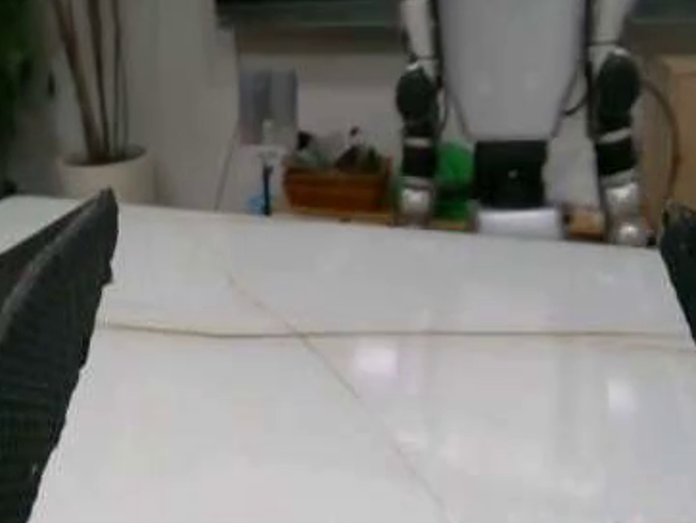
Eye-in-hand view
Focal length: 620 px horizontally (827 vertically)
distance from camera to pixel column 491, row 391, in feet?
around 1.8 ft

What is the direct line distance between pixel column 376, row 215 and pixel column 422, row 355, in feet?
around 5.2 ft

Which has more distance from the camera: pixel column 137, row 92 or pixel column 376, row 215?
pixel column 137, row 92

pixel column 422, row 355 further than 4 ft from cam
no

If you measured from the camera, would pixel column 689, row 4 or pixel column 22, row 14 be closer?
pixel column 689, row 4

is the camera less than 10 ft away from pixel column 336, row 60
yes

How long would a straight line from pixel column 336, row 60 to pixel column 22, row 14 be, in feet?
around 4.8 ft

